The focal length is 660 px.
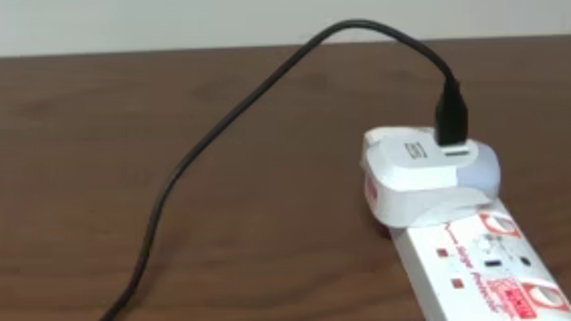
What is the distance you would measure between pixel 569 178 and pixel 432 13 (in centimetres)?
24.6

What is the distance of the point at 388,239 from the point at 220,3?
309 millimetres

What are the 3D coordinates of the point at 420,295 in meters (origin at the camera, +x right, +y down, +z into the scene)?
(0.068, 0.068, 0.335)

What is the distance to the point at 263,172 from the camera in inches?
17.46

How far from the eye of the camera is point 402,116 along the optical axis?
51.1cm

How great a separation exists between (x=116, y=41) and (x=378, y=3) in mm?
248

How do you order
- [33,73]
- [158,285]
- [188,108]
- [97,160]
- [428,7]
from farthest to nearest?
[428,7], [33,73], [188,108], [97,160], [158,285]

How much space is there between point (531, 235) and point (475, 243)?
0.069 meters

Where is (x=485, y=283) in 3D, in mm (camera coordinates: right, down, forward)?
(95, 58, 315)

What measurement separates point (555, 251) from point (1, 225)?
0.326 meters

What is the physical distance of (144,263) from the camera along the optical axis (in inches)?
14.17

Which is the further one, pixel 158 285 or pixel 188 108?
pixel 188 108

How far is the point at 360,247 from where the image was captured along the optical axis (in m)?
0.378

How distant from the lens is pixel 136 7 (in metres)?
0.589

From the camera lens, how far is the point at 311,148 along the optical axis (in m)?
0.469

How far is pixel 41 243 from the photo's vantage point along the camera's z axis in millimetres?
379

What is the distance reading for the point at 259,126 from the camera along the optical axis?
49.8cm

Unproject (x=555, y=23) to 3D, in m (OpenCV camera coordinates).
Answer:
(0.267, -0.136, 0.647)

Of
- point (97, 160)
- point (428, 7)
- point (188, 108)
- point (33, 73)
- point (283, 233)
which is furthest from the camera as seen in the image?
point (428, 7)

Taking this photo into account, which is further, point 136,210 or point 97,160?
point 97,160

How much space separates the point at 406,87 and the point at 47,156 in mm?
292

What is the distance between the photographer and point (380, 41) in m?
0.638

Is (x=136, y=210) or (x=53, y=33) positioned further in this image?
(x=53, y=33)
